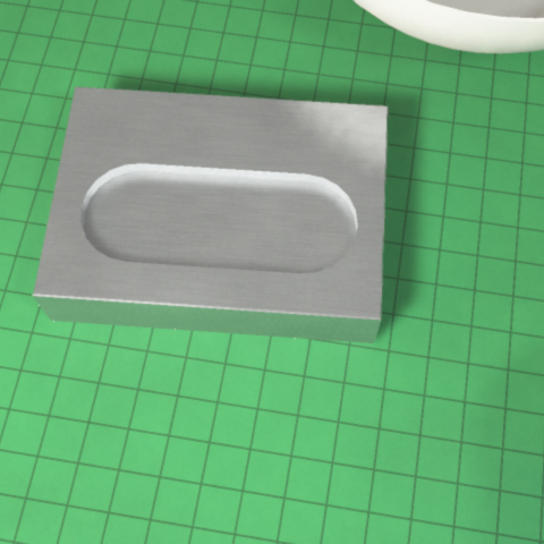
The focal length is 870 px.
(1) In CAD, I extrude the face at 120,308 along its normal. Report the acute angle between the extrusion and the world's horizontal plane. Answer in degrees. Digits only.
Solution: 0
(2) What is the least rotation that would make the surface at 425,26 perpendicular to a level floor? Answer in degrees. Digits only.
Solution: 21
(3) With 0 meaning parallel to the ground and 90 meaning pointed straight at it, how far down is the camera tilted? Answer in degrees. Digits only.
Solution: 67
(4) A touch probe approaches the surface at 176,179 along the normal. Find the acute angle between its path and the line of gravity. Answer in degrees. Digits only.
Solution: 0
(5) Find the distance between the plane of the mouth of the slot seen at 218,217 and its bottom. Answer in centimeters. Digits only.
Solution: 0.5
